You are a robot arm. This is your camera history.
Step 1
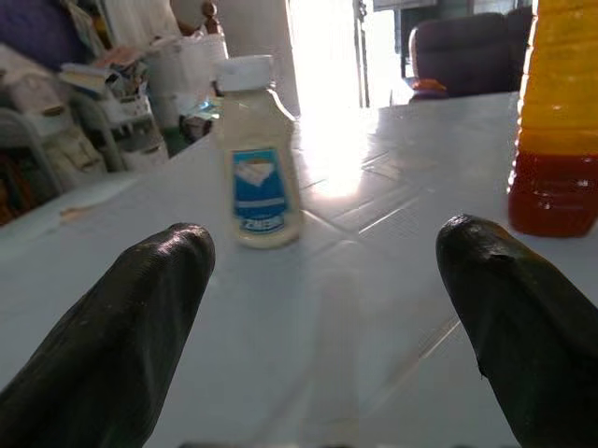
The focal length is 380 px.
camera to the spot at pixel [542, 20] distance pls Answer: About 23.3 cm
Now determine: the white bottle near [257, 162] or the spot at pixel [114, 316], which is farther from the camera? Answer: The white bottle near [257, 162]
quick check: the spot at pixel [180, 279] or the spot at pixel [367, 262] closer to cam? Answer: The spot at pixel [180, 279]
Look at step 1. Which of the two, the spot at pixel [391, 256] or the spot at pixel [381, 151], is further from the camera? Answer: The spot at pixel [381, 151]
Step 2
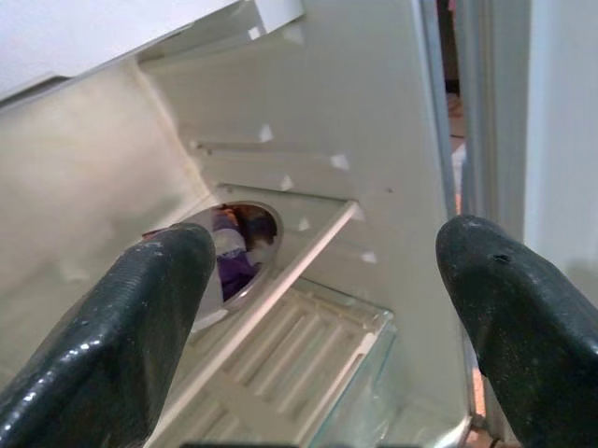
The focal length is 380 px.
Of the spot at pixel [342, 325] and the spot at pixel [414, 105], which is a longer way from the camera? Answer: The spot at pixel [342, 325]
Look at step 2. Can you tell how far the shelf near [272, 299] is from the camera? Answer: About 31.4 cm
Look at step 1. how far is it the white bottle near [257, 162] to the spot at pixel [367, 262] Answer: About 10.8 cm
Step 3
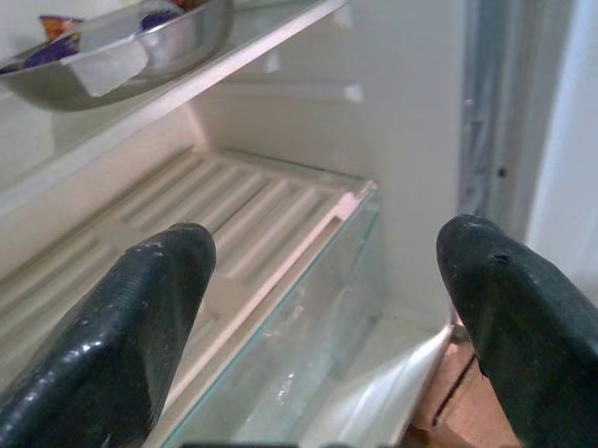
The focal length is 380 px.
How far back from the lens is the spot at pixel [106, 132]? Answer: About 19.1 cm
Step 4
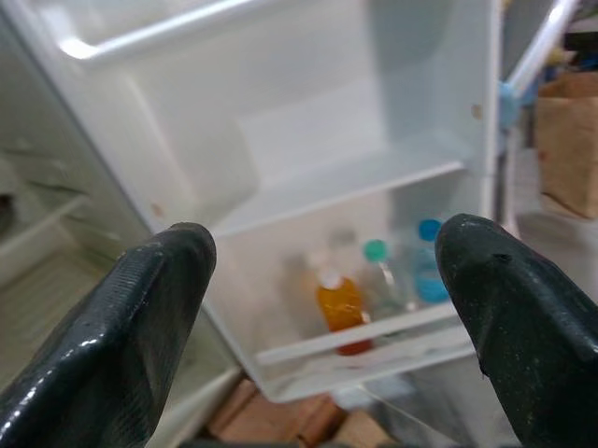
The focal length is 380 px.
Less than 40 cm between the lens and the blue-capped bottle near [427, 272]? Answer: No
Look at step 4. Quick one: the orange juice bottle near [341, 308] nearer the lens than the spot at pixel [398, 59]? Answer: No
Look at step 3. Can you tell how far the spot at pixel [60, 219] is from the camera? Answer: About 42.1 cm
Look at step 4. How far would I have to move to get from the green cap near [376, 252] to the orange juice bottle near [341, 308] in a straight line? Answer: About 9.5 cm
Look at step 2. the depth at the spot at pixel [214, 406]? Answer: About 43.9 cm
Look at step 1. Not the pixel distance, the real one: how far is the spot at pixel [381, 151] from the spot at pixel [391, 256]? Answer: About 27.6 cm
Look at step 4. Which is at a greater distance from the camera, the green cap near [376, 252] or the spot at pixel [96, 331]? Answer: The green cap near [376, 252]
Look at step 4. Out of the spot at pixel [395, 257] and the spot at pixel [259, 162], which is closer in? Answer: The spot at pixel [259, 162]
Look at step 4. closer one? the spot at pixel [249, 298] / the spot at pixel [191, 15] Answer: The spot at pixel [191, 15]
